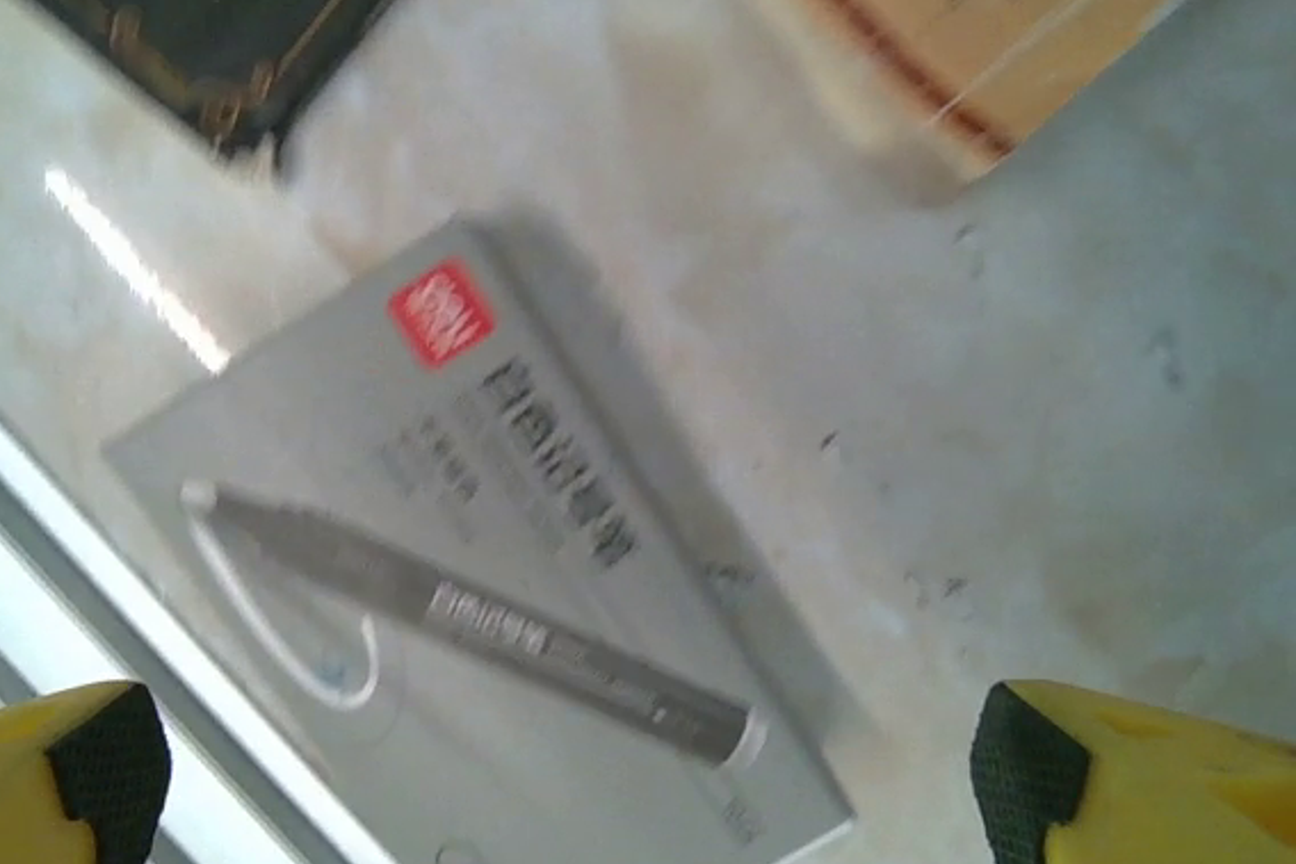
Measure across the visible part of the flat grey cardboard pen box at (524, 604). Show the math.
Real size ≈ 10.3 cm
Edges: (296, 746), (709, 490)
Apparent size = √((709 − 296)² + (746 − 490)²) = 486 px
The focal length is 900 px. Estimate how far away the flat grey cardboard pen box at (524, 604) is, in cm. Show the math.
Depth = focal length × real size ÷ apparent size = 900 × 10.3 ÷ 486 = 19.1 cm
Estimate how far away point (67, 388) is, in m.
0.20
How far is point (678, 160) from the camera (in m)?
0.20
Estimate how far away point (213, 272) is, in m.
0.20
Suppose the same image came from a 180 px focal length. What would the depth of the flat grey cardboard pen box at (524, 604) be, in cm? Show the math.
Depth = focal length × real size ÷ apparent size = 180 × 10.3 ÷ 486 = 3.8 cm
